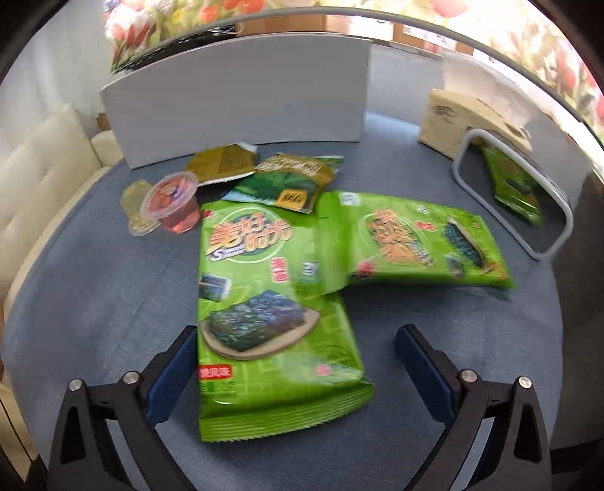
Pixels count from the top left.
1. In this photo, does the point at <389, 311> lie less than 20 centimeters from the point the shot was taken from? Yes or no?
yes
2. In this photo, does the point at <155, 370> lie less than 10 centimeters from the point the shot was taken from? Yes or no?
yes
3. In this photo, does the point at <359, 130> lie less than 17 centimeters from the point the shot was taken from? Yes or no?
no
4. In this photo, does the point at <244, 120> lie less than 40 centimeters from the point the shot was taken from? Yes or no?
yes
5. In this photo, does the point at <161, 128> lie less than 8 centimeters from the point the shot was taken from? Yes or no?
no
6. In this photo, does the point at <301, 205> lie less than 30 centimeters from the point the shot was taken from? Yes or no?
yes
